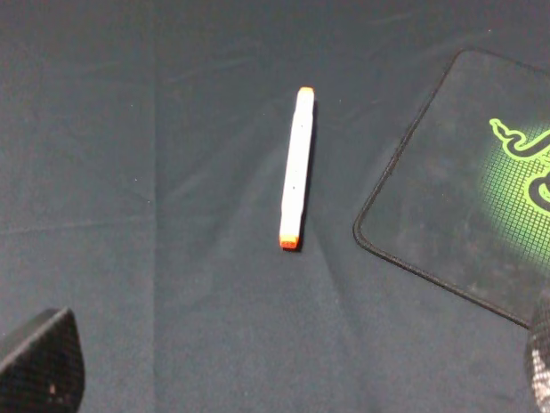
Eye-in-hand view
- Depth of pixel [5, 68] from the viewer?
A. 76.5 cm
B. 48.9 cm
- B
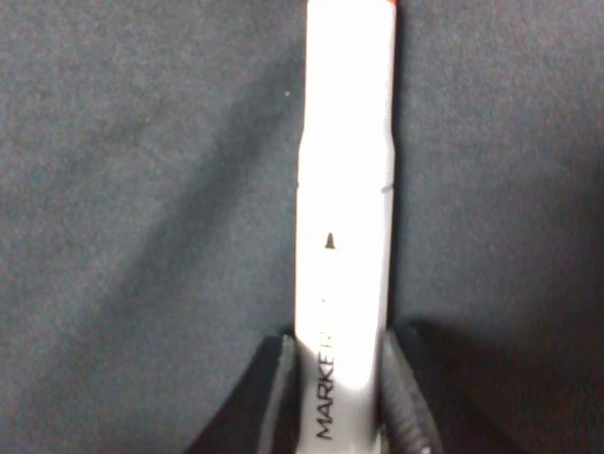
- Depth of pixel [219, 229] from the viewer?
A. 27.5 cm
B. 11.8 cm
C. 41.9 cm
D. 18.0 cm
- B
